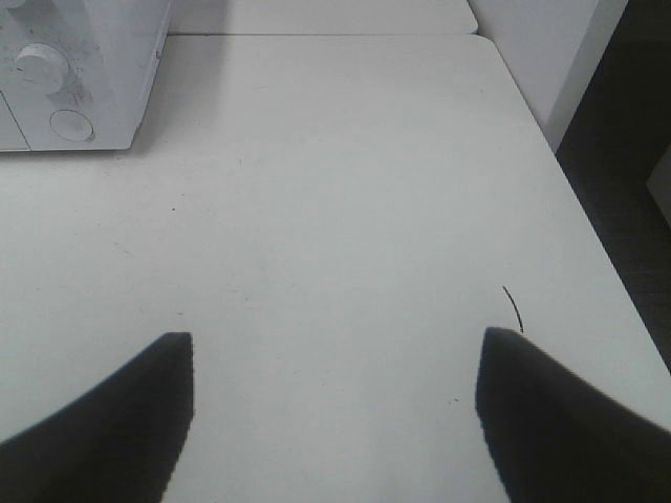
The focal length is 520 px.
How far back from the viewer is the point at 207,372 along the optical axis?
377 mm

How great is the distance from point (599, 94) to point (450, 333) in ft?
6.053

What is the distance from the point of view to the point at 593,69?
0.524 metres

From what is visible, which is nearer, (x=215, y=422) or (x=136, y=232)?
(x=215, y=422)

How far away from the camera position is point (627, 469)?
0.215 feet

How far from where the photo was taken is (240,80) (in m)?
0.621

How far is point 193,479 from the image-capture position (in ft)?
1.080

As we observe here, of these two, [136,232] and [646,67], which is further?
[646,67]

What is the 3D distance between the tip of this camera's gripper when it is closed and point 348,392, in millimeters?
263

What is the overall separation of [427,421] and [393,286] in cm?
11.3

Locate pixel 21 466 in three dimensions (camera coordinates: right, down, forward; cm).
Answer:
(-4.0, 3.0, 6.7)

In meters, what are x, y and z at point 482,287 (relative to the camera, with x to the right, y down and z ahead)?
(0.122, 0.047, 0.436)

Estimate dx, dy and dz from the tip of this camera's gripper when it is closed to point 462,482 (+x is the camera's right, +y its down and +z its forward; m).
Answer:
(0.080, 0.128, 0.214)

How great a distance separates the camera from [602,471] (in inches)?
2.79

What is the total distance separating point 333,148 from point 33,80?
273 mm

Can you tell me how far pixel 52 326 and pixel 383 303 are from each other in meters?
0.252

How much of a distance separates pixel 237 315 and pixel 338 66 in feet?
1.224

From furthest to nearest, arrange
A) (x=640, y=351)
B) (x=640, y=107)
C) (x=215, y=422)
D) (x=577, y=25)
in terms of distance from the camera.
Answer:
1. (x=640, y=107)
2. (x=577, y=25)
3. (x=640, y=351)
4. (x=215, y=422)

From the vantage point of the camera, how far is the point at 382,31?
2.341 feet

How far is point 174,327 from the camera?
40.0cm

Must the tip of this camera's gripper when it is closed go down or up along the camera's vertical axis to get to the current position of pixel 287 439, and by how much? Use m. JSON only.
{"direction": "down", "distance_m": 0.106}

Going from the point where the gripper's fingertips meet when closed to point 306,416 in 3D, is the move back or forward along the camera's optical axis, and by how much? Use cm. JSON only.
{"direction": "forward", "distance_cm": 23.7}

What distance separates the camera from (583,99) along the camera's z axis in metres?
0.559

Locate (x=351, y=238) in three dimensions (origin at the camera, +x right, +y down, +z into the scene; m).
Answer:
(0.014, 0.006, 0.466)

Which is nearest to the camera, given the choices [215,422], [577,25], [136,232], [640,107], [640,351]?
[215,422]

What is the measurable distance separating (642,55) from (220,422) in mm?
2355

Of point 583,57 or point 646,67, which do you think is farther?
point 646,67
